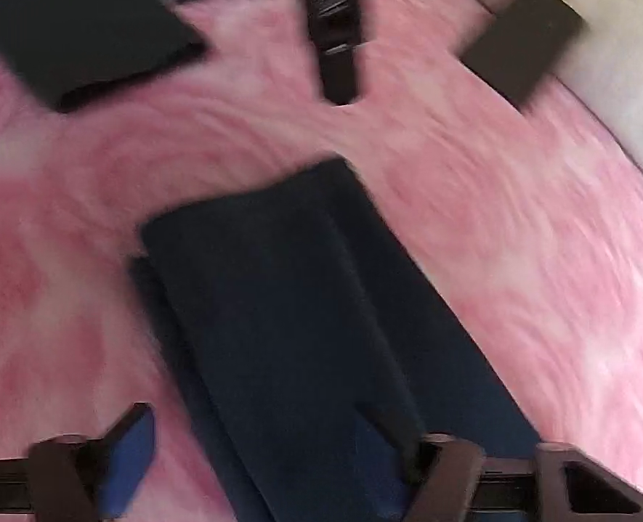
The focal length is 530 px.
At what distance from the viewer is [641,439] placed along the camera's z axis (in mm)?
268

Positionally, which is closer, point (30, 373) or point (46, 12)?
point (30, 373)

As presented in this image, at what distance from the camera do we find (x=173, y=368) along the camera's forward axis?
0.548 feet

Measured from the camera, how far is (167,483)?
149 mm

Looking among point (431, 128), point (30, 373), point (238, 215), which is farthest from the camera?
point (431, 128)

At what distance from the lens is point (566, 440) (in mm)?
239

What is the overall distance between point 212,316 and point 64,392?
56 millimetres

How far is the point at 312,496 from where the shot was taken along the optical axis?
0.541ft

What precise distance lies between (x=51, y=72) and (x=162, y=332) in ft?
0.41

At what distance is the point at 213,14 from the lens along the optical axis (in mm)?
278

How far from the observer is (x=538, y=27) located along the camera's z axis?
402 millimetres

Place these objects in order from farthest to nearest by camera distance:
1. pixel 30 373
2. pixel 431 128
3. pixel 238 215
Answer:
1. pixel 431 128
2. pixel 238 215
3. pixel 30 373

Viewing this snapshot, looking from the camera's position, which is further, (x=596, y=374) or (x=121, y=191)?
(x=596, y=374)

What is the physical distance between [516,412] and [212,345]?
0.13 m

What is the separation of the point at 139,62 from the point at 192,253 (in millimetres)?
99

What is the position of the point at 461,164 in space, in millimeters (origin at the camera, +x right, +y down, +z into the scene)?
(82, -56, 306)

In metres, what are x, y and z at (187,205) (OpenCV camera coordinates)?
(-0.049, -0.021, 0.197)

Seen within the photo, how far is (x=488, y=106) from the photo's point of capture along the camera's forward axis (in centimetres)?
35.7

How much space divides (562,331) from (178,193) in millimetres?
210

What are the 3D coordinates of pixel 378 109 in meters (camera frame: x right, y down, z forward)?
(0.033, -0.085, 0.296)

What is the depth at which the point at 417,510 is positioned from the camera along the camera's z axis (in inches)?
2.78

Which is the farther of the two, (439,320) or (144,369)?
(439,320)

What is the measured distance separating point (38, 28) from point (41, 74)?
0.03m
